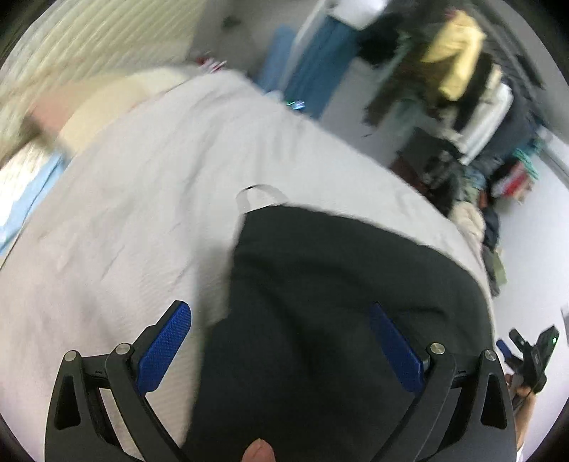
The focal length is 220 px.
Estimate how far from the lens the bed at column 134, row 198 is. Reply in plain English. That's 10.0 inches.
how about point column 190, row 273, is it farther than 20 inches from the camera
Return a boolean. false
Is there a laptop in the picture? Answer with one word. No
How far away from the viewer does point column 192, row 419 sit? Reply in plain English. It's about 5.2 inches away.
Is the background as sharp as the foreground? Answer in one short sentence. No, the background is blurrier than the foreground.
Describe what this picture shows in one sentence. A black garment lies spread on a pale bed, with blue and black gripper parts in front of it and hanging clothes blurred in the background.
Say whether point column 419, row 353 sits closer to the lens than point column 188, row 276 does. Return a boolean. true
